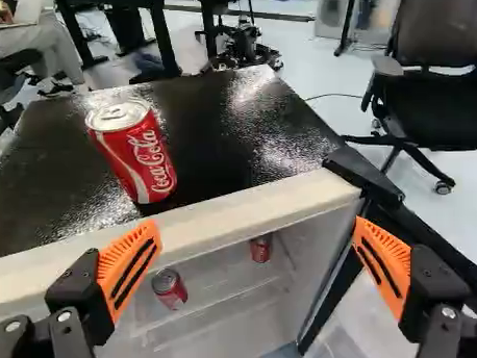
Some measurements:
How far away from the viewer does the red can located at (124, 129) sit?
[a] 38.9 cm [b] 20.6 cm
[b] 20.6 cm

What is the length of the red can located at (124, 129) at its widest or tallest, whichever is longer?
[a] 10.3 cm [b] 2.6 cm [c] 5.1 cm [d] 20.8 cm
[a] 10.3 cm

